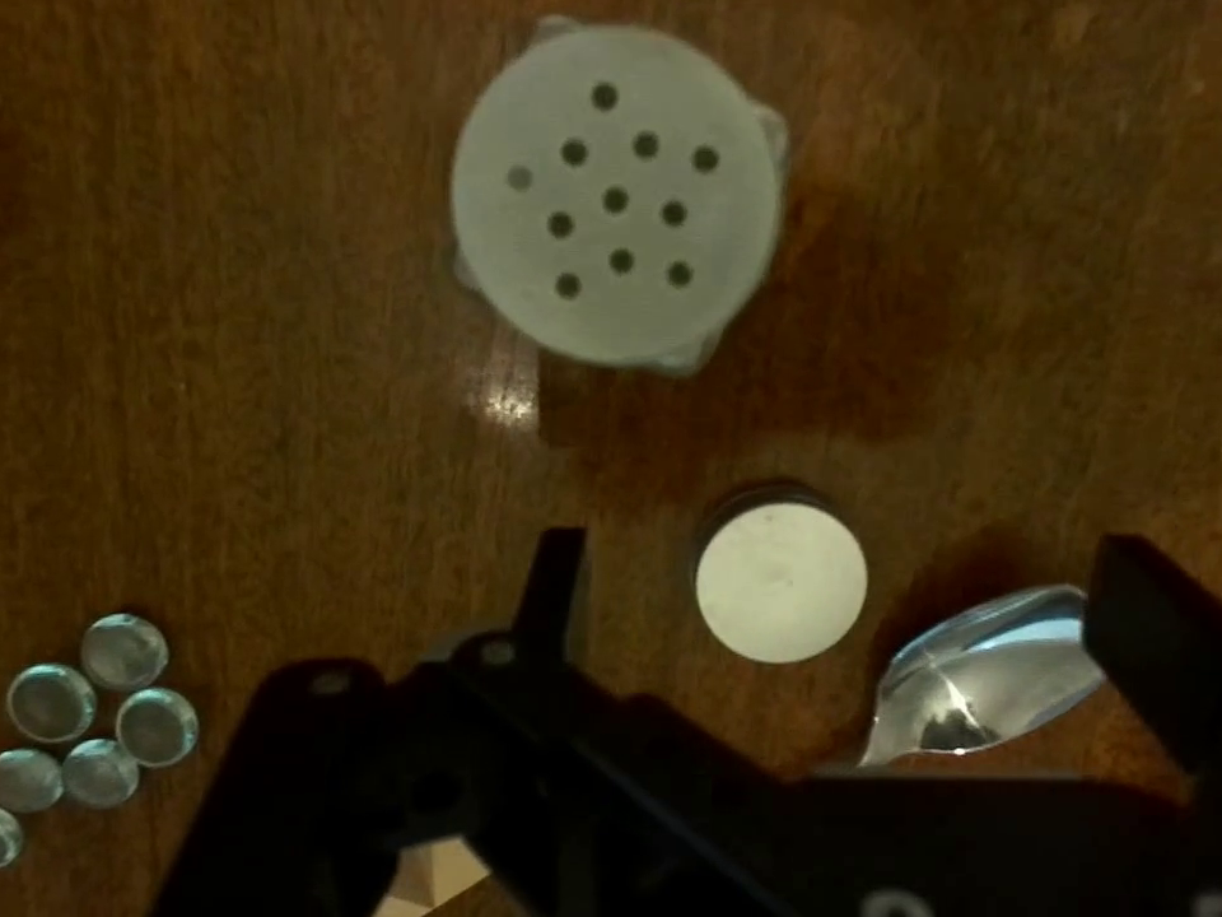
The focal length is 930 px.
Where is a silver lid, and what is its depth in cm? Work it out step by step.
Position in the image: (783, 581)
Endpoints: (694, 580), (867, 580)
Span in the image = 867 − 694 = 173 px
Real span ≈ 4.2 cm
Depth = focal length × real span / span in the image = 930 × 4.2 / 173 = 22.6 cm
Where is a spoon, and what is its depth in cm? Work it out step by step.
Position in the image: (982, 676)
Endpoints: (948, 620), (997, 744)
Span in the image = √((997 − 948)² + (744 − 620)²) = 133 px
Real span ≈ 3.3 cm
Depth = focal length × real span / span in the image = 930 × 3.3 / 133 = 23.1 cm
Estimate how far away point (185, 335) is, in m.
0.216
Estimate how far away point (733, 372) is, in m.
0.222
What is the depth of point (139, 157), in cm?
20.6
